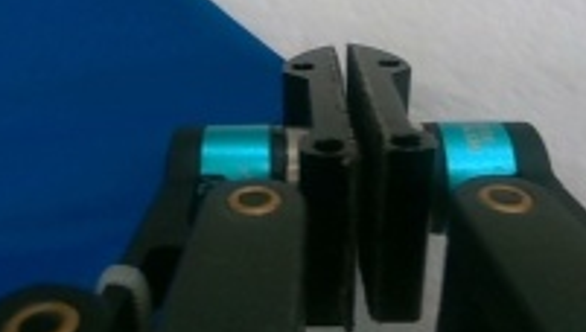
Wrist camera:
I want to know how far pixel (540, 117) is from the camera.
A) 0.03 m
B) 0.11 m
C) 0.06 m
D) 0.01 m
B

Looking at this photo, what's the depth of pixel (392, 219)?
A) 0.08 m
B) 0.04 m
A

How far off is pixel (345, 243) from whoever took this picture?
A) 0.06 m
B) 0.09 m
B

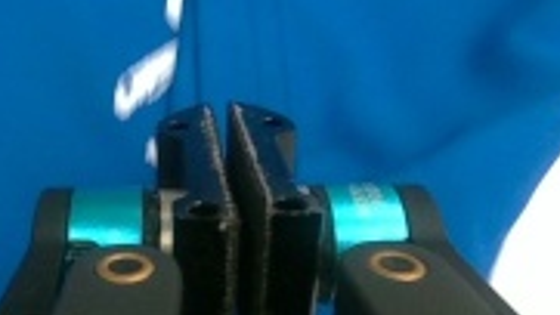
I want to know how far pixel (180, 177) is from the camera.
A) 0.05 m
B) 0.10 m
B

Looking at this photo, what's the depth of pixel (388, 189)?
A) 0.09 m
B) 0.05 m
A

How far off is pixel (530, 69) from whoever took this picture?
A) 0.08 m
B) 0.16 m
B

